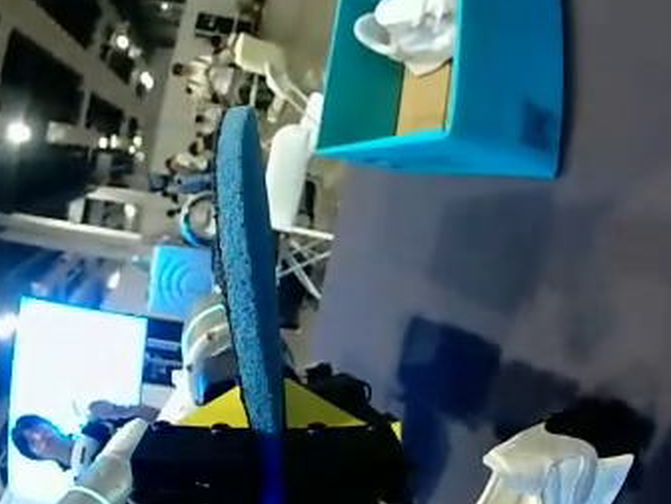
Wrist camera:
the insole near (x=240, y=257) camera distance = 0.08 m
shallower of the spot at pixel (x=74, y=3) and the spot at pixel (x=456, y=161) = the spot at pixel (x=456, y=161)
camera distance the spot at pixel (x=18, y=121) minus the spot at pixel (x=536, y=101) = 4.31 m
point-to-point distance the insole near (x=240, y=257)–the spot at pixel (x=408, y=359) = 0.54 m
